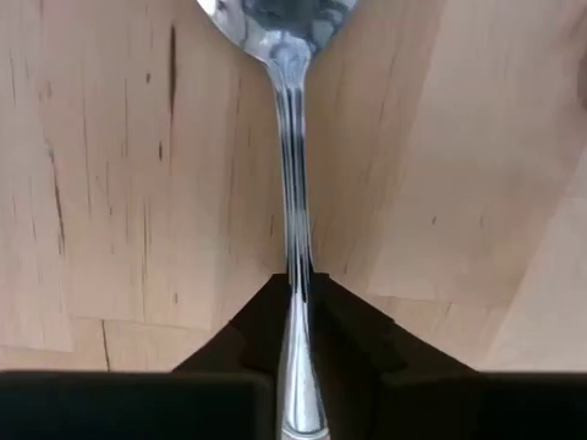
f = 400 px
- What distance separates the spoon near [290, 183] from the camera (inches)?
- Roughly 3.8 in
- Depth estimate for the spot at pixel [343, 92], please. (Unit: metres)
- Roughly 0.090 m
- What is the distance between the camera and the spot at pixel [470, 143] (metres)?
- Roughly 0.097 m
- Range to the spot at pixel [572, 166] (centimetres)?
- Roughly 10.1 cm
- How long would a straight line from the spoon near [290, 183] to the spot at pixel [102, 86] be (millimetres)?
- Roughly 49 mm
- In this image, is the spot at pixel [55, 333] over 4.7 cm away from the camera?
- Yes
